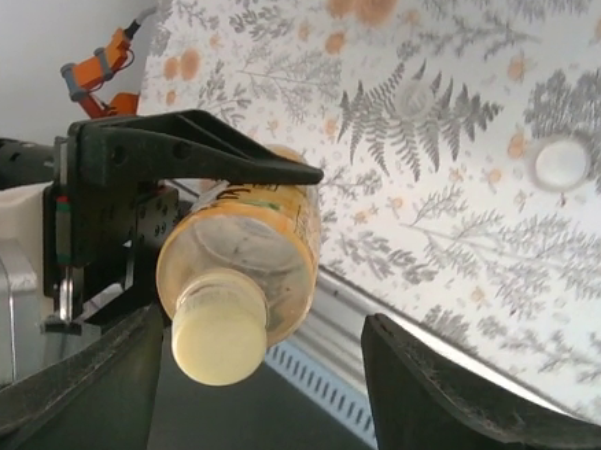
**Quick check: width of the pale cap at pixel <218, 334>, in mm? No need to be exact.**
about 29 millimeters

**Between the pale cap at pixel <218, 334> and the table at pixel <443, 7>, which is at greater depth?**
the table

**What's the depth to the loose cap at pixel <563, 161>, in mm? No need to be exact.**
about 386 millimeters

